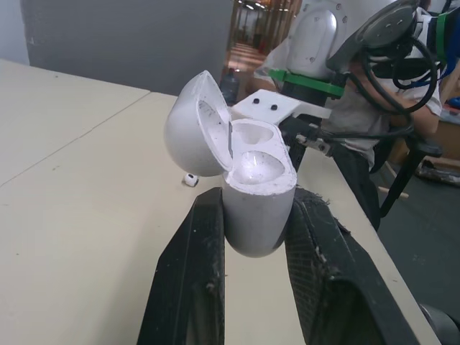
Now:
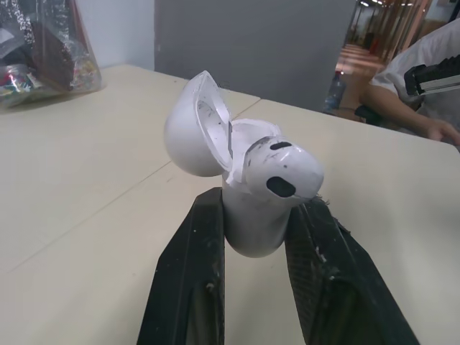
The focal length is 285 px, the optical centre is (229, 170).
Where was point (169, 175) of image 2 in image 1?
[53, 164]
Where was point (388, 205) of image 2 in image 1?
hidden
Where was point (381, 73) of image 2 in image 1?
[260, 67]
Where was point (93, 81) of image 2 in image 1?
out of view
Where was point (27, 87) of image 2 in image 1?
out of view
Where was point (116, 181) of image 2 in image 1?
out of view
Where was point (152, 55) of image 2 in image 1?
[27, 49]
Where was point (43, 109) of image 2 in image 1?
out of view
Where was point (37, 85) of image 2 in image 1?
out of view
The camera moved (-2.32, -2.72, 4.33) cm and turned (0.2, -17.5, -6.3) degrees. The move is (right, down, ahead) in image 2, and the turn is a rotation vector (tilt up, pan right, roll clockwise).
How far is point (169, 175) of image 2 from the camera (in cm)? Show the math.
Match in image 1: (53, 164)
Lens distortion: small
With the camera's turn undone = (53, 164) rotated by (-0.2, 17.5, 6.3) degrees = (158, 153)
Disparity in y = 153 − 175 = -22 px
Pixels from centre = 153 − 170 = -17 px
Depth = (focal length × move down − pixels from centre × move ahead) ÷ disparity = (285 × (-2.72) − (-17) × 4.33) ÷ (-22) = (-775.2 − (-73.61)) ÷ (-22) = -701.59 ÷ (-22) = 31.9 cm
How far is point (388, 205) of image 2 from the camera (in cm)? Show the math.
Match in image 1: hidden, so can't triangulate
Depth by eye ≈ 31.9 cm
